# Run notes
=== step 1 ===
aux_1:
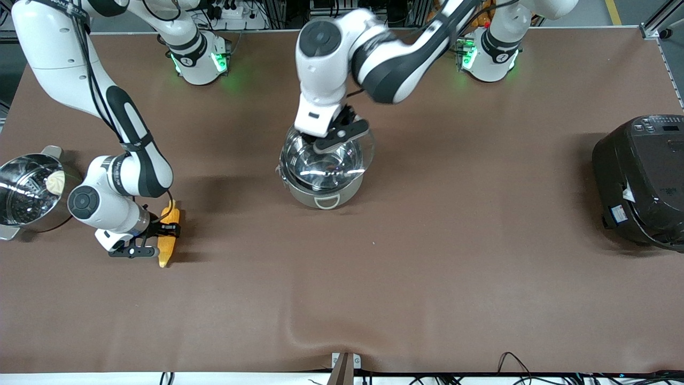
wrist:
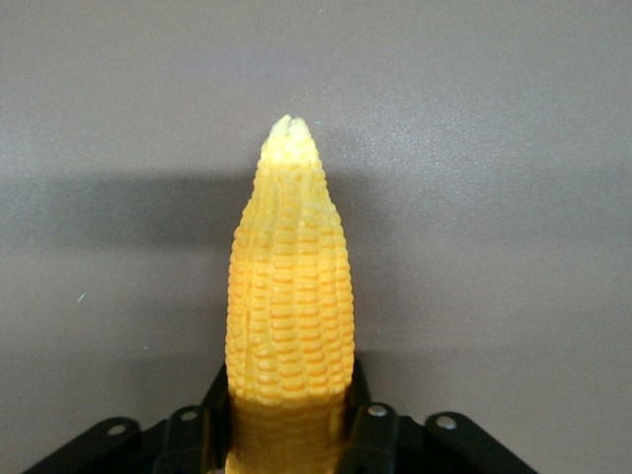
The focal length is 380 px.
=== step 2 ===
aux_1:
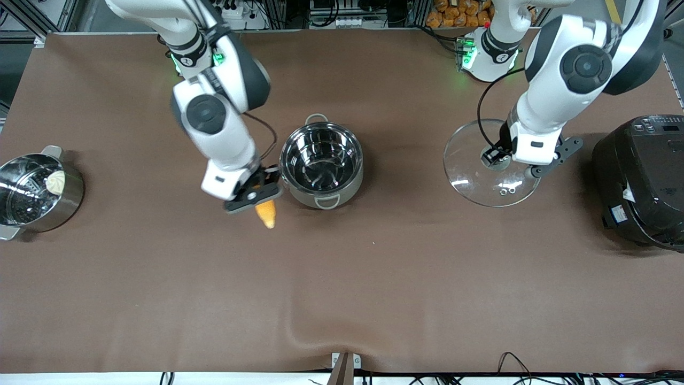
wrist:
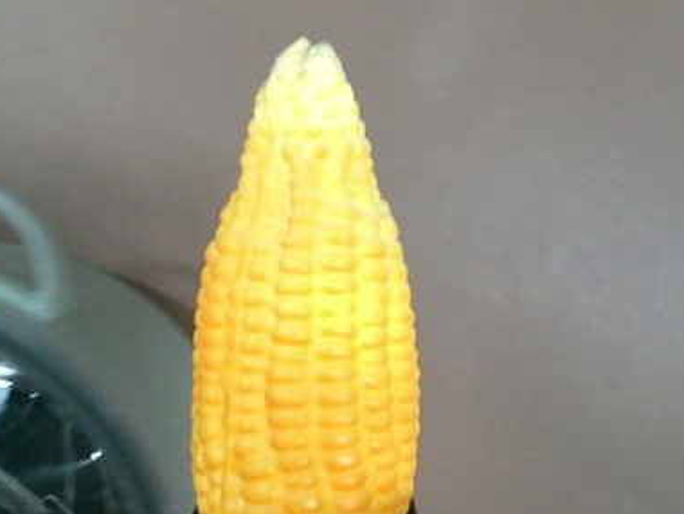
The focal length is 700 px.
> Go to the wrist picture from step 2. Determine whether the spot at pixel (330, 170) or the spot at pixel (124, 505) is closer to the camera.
the spot at pixel (330, 170)
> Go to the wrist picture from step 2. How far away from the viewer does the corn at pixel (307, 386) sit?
12.8 cm
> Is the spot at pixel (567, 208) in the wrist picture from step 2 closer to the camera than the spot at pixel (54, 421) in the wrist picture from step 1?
no
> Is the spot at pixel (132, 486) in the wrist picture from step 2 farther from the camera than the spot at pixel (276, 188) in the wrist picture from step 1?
yes
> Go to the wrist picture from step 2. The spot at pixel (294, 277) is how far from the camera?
13.0 cm
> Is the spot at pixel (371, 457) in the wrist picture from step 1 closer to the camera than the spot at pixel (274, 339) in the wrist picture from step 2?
yes
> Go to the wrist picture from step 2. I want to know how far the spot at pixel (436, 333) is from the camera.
36.4 cm
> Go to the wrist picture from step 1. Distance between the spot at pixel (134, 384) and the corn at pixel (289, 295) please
9.0 cm
